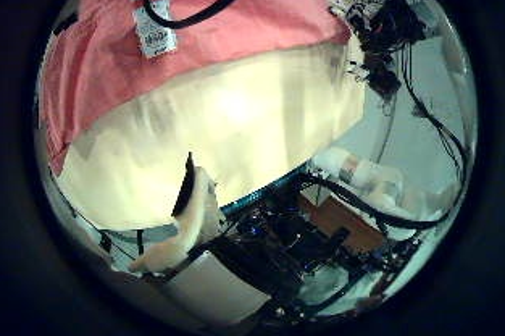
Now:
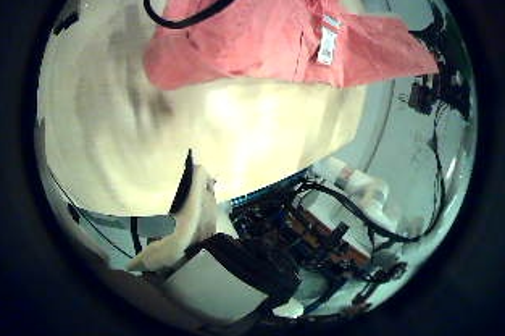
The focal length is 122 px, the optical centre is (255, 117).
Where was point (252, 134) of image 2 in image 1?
[201, 153]
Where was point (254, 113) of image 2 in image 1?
[192, 133]
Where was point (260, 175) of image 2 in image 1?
[233, 186]
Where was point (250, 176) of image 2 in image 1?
[221, 189]
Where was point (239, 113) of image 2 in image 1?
[176, 138]
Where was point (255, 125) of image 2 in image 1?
[200, 143]
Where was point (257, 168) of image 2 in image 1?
[225, 181]
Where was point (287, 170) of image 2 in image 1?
[270, 175]
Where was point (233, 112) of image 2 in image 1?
[169, 138]
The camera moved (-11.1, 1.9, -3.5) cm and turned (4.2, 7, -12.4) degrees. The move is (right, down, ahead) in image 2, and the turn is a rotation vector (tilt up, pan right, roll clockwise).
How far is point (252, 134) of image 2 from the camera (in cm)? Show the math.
Match in image 1: (201, 153)
Lens distortion: small
With the camera's turn undone = (201, 153) rotated by (-4.2, -7, 12.4) degrees = (172, 150)
Disparity in x = 172 − 252 = -80 px
Pixels from centre = 172 − 255 = -83 px
Depth = (focal length × move right − pixels from centre × move ahead) / disparity = (122 × (-11.1) − (-83) × (-3.5)) / (-80) = (-1354.2 − 290.5) / (-80) = -1644.7 / (-80) = 20.6 cm
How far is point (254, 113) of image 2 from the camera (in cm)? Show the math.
Match in image 1: (192, 133)
Lens distortion: small
With the camera's turn undone = (192, 133) rotated by (-4.2, -7, 12.4) degrees = (168, 127)
Disparity in x = 168 − 254 = -86 px
Pixels from centre = 168 − 255 = -87 px
Depth = (focal length × move right − pixels from centre × move ahead) / disparity = (122 × (-11.1) − (-87) × (-3.5)) / (-86) = (-1354.2 − 304.5) / (-86) = -1658.7 / (-86) = 19.3 cm
